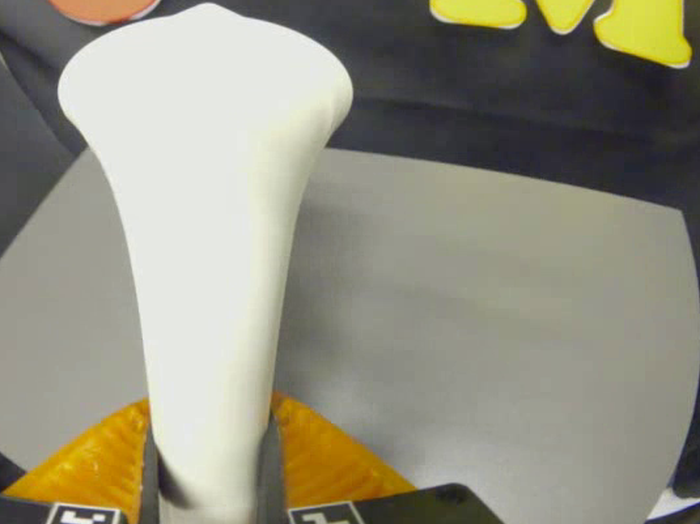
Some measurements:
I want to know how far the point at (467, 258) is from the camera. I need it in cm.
approximately 22.3 centimeters
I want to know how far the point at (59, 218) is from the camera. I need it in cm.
approximately 23.9 centimeters
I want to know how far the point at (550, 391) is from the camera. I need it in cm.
approximately 18.3 centimeters
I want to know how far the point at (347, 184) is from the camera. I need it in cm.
approximately 25.1 centimeters
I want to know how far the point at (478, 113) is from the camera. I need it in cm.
approximately 52.8 centimeters
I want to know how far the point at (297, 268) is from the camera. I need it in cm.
approximately 22.1 centimeters
